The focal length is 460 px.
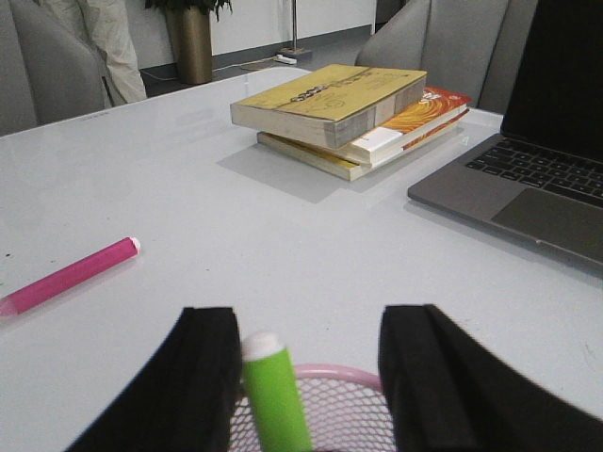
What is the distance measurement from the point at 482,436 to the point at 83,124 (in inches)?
26.46

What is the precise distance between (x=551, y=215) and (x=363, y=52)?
65.9cm

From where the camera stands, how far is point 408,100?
55.9cm

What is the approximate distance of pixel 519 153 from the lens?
1.725 ft

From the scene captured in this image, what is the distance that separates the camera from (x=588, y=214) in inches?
16.27

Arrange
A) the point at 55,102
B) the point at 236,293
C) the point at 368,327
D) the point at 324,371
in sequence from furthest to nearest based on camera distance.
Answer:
the point at 55,102, the point at 236,293, the point at 368,327, the point at 324,371

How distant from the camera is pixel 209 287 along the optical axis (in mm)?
344

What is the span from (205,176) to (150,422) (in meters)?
0.439

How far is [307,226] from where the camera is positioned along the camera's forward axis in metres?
0.416

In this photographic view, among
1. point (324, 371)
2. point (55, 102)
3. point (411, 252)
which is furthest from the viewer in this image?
point (55, 102)

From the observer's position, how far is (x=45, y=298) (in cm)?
32.8

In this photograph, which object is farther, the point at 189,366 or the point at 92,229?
the point at 92,229

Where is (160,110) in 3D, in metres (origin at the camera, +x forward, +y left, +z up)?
(0.694, 0.205, 0.156)

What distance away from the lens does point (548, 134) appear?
54.1 cm

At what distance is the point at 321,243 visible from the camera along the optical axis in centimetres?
39.3

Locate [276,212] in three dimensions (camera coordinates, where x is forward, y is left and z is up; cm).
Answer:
(43.7, 2.1, 0.3)

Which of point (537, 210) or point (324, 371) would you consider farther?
point (537, 210)

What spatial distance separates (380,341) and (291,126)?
39.3cm

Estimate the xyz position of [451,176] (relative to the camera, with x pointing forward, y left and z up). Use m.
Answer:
(0.479, -0.158, 0.040)

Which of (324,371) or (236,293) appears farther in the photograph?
(236,293)

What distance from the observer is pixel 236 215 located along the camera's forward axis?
17.03 inches

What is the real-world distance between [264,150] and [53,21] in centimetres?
70.1

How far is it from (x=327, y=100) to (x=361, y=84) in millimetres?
73
